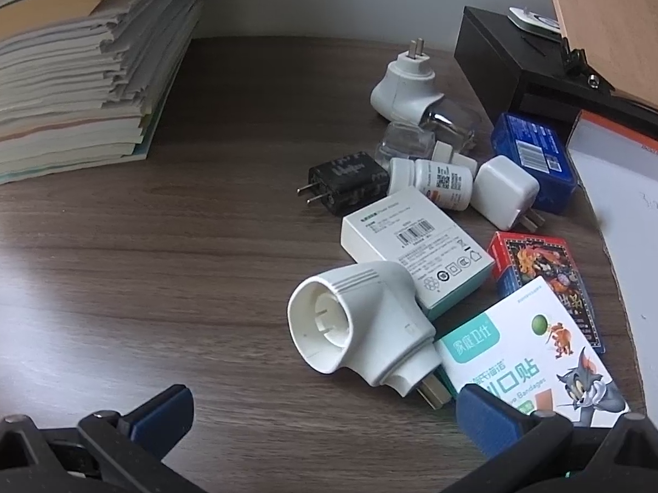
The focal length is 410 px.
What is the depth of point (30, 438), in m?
0.071
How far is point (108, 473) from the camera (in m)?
0.070
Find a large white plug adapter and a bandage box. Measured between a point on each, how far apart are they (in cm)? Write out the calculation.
Large white plug adapter: pixel (361, 326), depth ≈ 17.6 cm
Bandage box: pixel (531, 359), depth ≈ 17.7 cm
Offset across the image ≈ 8.5 cm
Depth offset = 17.7 - 17.6 = 0.1 cm
Total distance = √(offset across the image² + depth offset²) = √(8.5² + 0.1²) = 8.5 cm
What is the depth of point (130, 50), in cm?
22.8
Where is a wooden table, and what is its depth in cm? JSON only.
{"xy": [108, 271], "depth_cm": 24.2}
